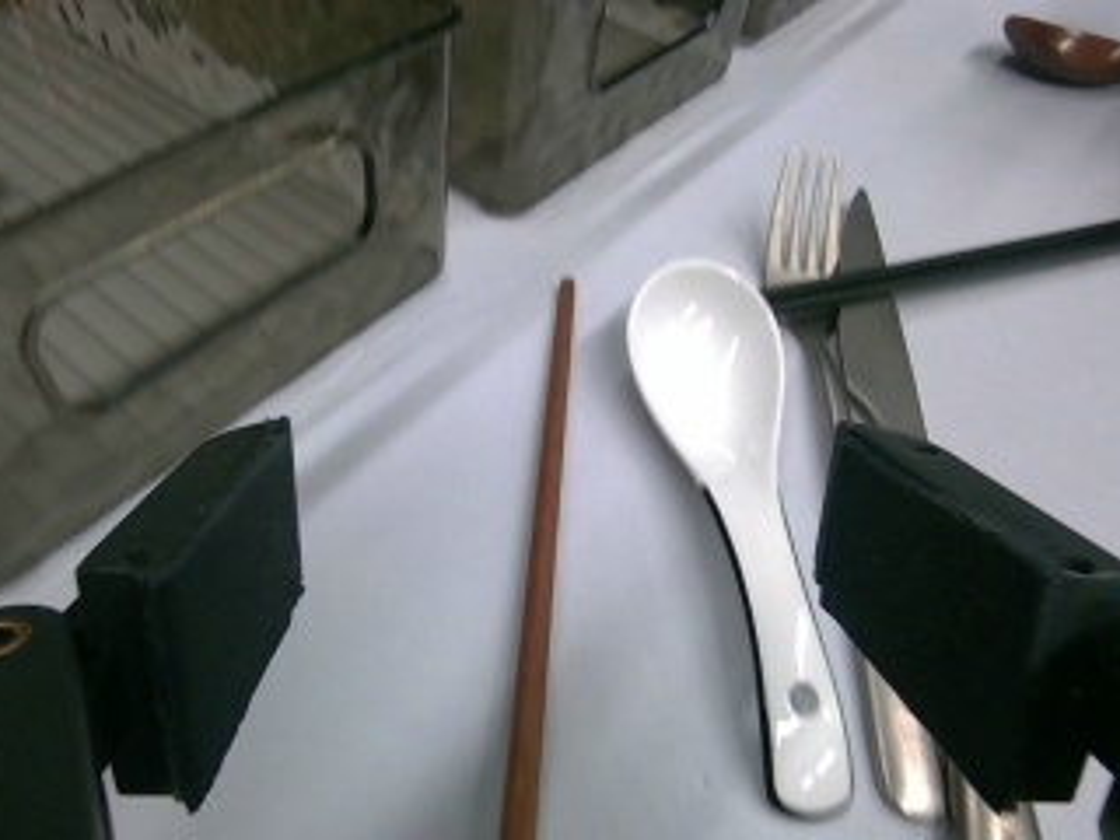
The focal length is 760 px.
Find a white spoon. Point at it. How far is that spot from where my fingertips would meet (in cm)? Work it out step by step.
Where the fingertips would meet: at (558, 470), depth: about 11.4 cm
White spoon: at (701, 323), depth: about 20.2 cm
Ahead = object depth - fingertip depth = 20.2 - 11.4 = 8.8 cm
Right of the fingertips: about 4.6 cm
Down from the fingertips: about -3.3 cm
Distance = sqrt(ahead^2 + right^2 + down^2) = sqrt(8.8^2 + 4.6^2 + (-3.3)^2) = 10.5 cm
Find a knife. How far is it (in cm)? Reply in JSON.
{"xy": [866, 327], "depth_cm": 22.4}
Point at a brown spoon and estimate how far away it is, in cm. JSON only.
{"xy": [1072, 57], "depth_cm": 33.2}
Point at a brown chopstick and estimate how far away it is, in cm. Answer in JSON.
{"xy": [526, 736], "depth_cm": 14.8}
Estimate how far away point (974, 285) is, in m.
0.249
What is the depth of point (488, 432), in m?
0.197
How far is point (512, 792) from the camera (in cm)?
14.1
